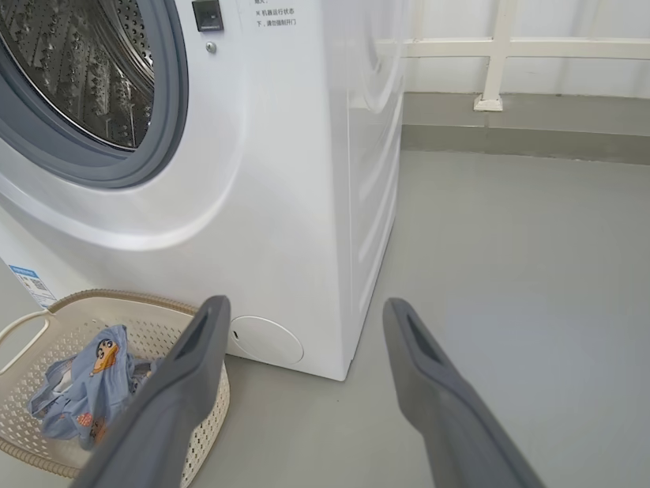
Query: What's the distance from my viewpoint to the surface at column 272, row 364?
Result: Approximately 0.546 m.
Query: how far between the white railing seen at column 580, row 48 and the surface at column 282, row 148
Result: Approximately 0.935 m.
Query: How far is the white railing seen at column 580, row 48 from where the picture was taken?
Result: Approximately 0.929 m.
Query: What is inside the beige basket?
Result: A blue piece of fabric with cartoon designs is in the basket.
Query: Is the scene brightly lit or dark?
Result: The scene is brightly lit.
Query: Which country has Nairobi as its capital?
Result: Nairobi is the capital of Kenya.
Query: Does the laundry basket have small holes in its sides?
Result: Yes, the basket's sides are covered in small holes.
